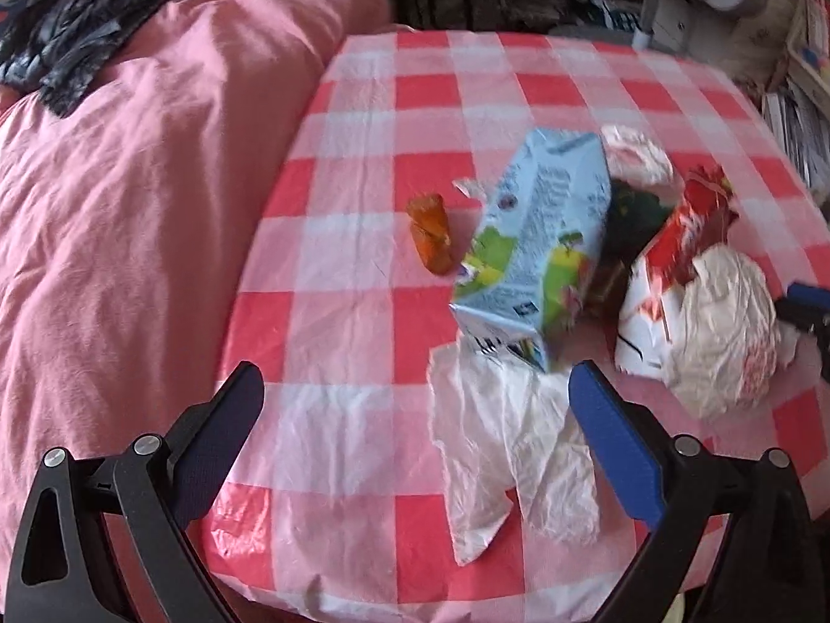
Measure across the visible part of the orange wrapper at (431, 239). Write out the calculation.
Actual span ≈ 4.6 cm
Edge pixels: (423, 196), (438, 274)
Span in pixels = √((438 - 423)² + (274 - 196)²) = 79 px
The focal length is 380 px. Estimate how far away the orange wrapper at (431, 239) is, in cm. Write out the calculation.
Distance = focal length × actual span / span in pixels = 380 × 4.6 / 79 = 22.1 cm
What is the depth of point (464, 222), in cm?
22.8
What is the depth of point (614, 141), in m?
0.257
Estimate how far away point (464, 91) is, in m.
0.304
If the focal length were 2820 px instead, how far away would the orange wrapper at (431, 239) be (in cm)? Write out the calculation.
Distance = focal length × actual span / span in pixels = 2820 × 4.6 / 79 = 164.2 cm
